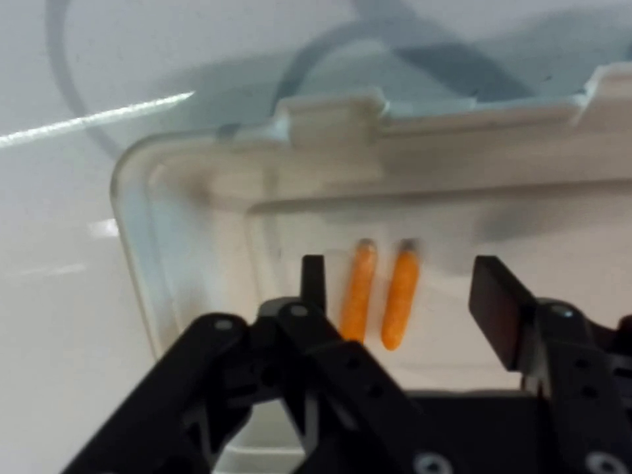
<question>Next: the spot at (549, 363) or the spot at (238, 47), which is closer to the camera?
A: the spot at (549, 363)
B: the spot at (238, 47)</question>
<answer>A</answer>
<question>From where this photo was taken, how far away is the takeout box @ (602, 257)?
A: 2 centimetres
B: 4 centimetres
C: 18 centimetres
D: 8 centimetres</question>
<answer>C</answer>
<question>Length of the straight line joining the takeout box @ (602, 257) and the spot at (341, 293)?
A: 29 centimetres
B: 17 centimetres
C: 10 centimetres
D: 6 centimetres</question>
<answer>C</answer>
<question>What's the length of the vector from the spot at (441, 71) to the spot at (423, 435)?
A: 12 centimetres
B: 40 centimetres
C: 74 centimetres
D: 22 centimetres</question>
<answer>A</answer>
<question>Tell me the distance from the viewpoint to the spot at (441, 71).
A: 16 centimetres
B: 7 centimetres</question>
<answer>A</answer>
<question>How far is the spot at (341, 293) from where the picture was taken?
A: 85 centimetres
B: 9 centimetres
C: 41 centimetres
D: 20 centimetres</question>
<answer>D</answer>
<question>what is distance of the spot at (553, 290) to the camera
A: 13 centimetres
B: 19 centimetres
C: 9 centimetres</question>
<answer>B</answer>
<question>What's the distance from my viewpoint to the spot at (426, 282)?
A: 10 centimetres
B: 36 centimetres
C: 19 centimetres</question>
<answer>C</answer>
